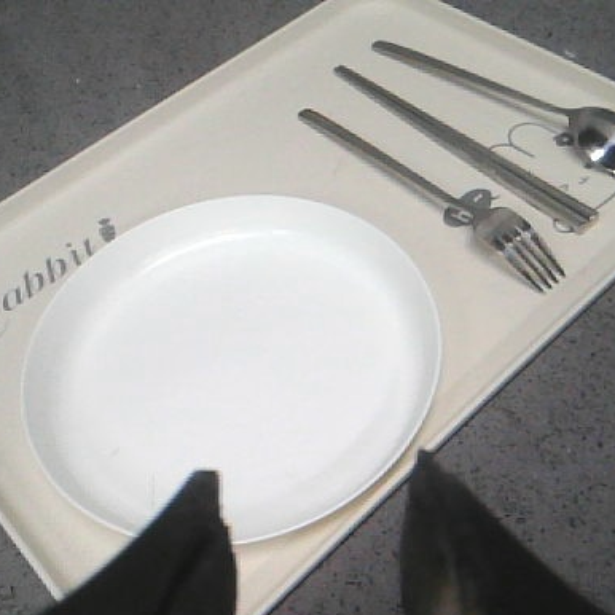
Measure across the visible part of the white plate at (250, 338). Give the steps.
Real size ≈ 18.3 cm
Opposite edges: (24, 369), (438, 369)
Size in pixels = 438 - 24 = 414 px
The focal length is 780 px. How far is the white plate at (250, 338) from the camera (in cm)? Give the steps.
Depth = focal length × real size / size in pixels = 780 × 18.3 / 414 = 34.5 cm
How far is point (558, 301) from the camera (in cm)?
36.3
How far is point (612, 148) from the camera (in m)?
0.41
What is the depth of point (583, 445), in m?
0.32
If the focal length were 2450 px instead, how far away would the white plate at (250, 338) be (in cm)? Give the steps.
Depth = focal length × real size / size in pixels = 2450 × 18.3 / 414 = 108.3 cm
